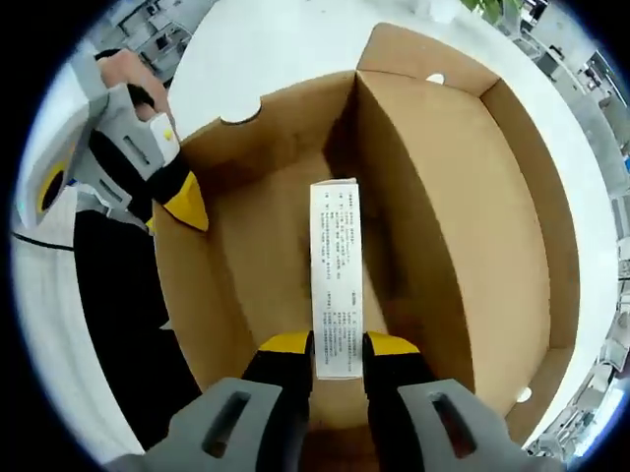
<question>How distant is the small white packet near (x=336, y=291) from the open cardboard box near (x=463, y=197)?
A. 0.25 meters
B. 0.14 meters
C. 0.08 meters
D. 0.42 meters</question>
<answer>C</answer>
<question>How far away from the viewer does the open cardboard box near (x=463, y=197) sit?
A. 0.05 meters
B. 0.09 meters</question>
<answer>B</answer>
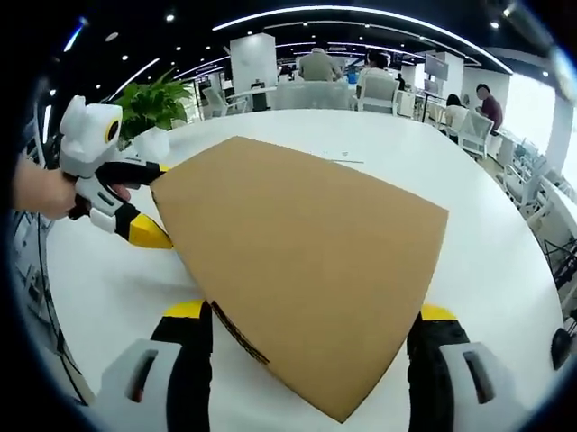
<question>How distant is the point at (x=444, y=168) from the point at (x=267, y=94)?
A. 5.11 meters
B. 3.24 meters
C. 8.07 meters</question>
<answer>A</answer>
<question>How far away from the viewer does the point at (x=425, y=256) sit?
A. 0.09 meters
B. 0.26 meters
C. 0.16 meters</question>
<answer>A</answer>
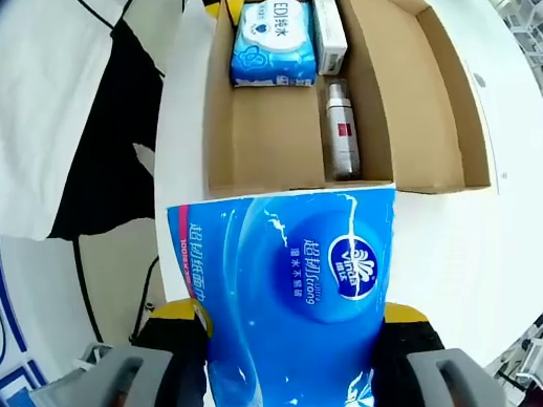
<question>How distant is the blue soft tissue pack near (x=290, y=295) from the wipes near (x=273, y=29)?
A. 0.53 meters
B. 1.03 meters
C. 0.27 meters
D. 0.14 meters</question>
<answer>C</answer>
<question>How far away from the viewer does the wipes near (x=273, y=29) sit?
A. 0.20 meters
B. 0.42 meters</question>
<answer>A</answer>
